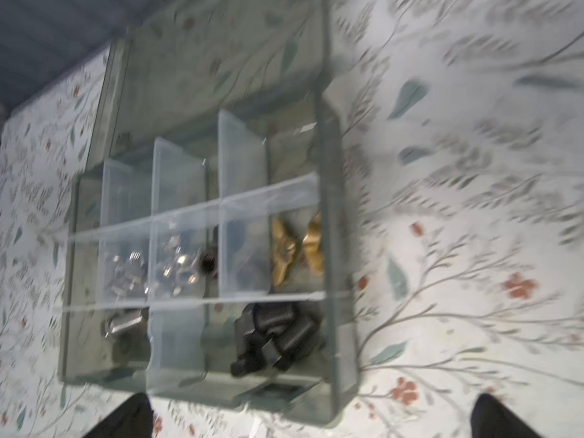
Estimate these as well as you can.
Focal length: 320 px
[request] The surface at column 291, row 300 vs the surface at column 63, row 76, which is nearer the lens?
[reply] surface at column 291, row 300
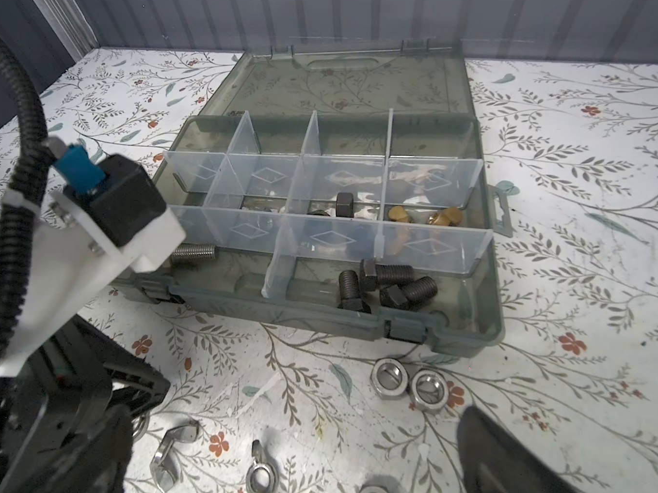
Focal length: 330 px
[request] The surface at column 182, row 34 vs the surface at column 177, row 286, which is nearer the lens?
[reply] surface at column 177, row 286
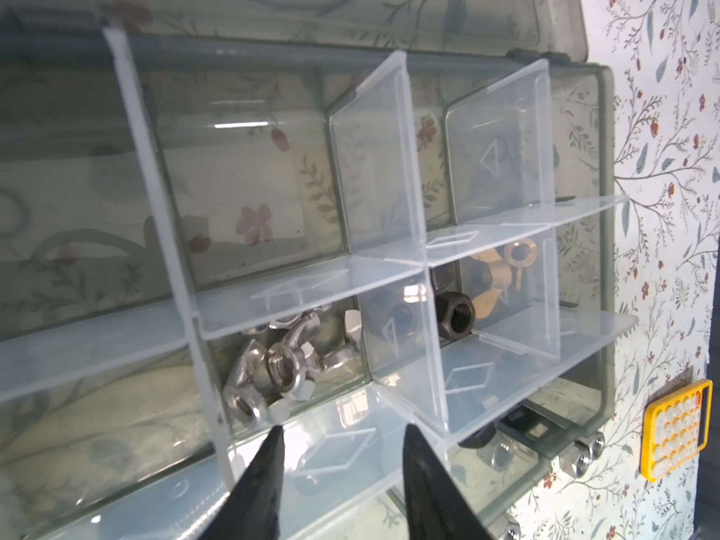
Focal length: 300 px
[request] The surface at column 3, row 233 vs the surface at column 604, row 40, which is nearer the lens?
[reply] surface at column 3, row 233
